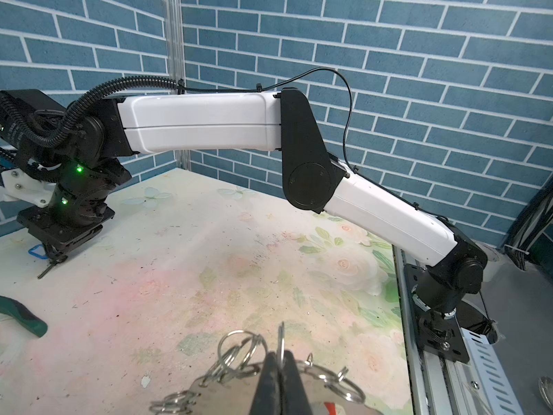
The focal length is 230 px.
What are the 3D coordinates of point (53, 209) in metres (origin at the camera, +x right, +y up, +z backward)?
(-0.316, -0.003, -0.332)

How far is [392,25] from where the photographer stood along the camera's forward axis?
0.544 meters

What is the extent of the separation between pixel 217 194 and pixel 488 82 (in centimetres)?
68.5

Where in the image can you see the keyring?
(223,365)

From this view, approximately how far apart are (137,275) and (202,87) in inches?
22.73

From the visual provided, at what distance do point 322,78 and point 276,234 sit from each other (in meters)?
0.396

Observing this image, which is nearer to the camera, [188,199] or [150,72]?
[188,199]

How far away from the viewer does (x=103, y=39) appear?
55.0cm

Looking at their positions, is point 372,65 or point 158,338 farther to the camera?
point 372,65

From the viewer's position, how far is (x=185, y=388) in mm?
256

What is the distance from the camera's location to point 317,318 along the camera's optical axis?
1.187 feet

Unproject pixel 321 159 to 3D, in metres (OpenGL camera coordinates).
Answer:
(0.048, 0.046, -0.255)

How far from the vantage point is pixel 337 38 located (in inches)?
23.04

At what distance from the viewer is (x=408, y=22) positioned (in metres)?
0.533

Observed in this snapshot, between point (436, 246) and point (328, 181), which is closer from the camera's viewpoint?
point (328, 181)

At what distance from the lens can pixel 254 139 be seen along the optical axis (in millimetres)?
270

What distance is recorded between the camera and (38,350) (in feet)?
0.887

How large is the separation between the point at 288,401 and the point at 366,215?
0.855 feet
